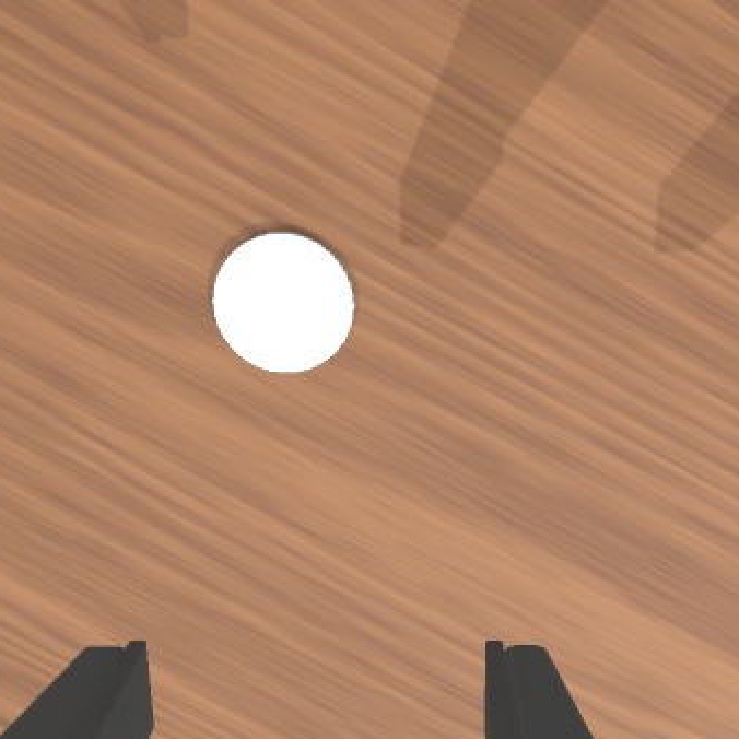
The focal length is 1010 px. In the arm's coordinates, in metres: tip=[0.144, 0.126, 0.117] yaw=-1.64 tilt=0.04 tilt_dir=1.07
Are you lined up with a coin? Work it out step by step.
Coin: at (283, 302)
Going straight down, the gripper lands at: (383, 451)
Offset right in the image ≈ -0.017 m
Offset up in the image ≈ 0.029 m
Image right, in the arm's axes = (cos(yaw), sin(yaw)) = (cos(-1.64), sin(-1.64)) = (-0.069, -0.998)
Image up, in the arm's axes = (-sin(yaw), cos(yaw)) = (0.998, -0.069)
Move = offset right × image right + offset up × image up = -0.017 × (-0.069, -0.998) + 0.029 × (0.998, -0.069) = (0.030, 0.015) m
Target = tip + move = (0.144, 0.126) + (0.030, 0.015) = (0.174, 0.141) m
Length of the move = √(0.030² + 0.015²) = 0.034 m
Lined up (within 0.02 m)? 0.034 ≥ 0.02, so no
